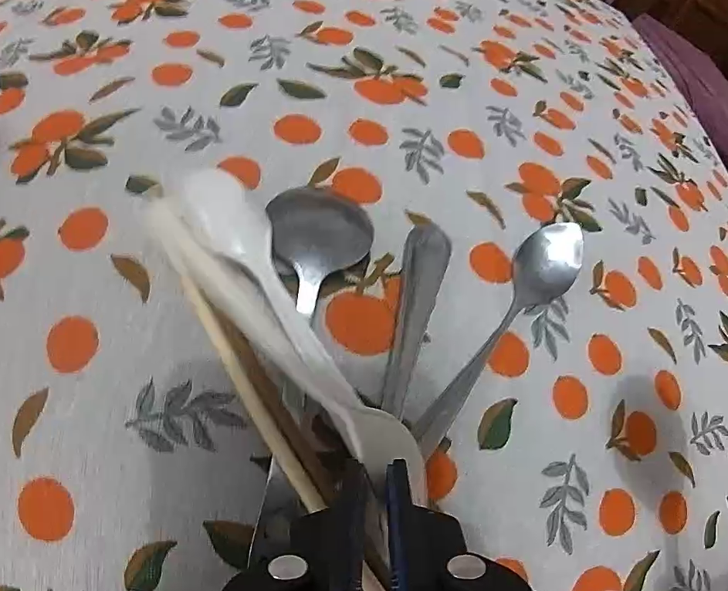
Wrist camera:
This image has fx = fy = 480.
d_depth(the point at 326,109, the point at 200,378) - 3.0 inches.
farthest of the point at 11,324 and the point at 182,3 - The point at 182,3.
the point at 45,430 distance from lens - 5.0 inches.
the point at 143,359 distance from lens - 5.8 inches.
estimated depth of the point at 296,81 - 9.1 inches.
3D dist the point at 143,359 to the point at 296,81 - 6.4 inches.
